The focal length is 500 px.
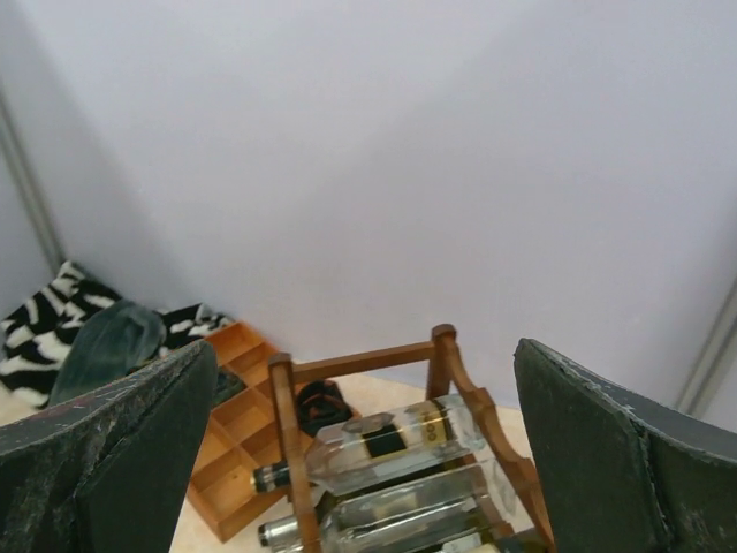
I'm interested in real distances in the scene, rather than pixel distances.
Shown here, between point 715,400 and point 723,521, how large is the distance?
31.31 inches

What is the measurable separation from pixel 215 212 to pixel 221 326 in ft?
0.758

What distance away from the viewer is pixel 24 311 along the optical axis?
99.6 cm

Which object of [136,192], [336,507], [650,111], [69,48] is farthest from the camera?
[136,192]

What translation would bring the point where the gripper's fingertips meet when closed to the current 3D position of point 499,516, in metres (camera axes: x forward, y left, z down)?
(0.396, -0.146, 0.245)

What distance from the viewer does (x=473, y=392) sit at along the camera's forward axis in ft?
1.779

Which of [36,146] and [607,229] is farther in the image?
[36,146]

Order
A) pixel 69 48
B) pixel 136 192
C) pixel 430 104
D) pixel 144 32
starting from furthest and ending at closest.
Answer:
1. pixel 136 192
2. pixel 69 48
3. pixel 144 32
4. pixel 430 104

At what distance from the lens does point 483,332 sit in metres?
0.824

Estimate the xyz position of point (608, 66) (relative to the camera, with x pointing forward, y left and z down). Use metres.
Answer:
(0.575, -0.281, -0.246)

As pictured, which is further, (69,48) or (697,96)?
(69,48)

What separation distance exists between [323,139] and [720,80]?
1.645 feet

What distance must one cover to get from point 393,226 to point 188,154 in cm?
36.3

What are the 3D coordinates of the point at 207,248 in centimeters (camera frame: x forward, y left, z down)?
(92.5, 29.6, -5.2)

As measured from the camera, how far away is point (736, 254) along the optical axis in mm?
632

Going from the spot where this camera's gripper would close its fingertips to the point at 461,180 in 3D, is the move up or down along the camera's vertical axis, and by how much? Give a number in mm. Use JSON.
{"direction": "up", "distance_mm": 157}

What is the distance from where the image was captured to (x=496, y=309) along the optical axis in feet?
2.601

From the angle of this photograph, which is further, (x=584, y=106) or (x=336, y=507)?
(x=584, y=106)

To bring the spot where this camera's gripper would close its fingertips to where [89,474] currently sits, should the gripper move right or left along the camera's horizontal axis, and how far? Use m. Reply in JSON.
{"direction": "left", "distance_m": 0.046}

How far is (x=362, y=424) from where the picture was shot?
59.8cm

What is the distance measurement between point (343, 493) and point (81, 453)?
53.9 centimetres

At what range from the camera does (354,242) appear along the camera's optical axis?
2.671 feet

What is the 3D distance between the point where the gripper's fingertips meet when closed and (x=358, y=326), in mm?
759

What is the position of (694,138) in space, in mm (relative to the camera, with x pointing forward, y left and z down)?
(583, -391, -165)

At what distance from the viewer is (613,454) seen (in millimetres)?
88

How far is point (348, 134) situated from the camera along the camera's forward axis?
722mm

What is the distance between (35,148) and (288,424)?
30.69 inches
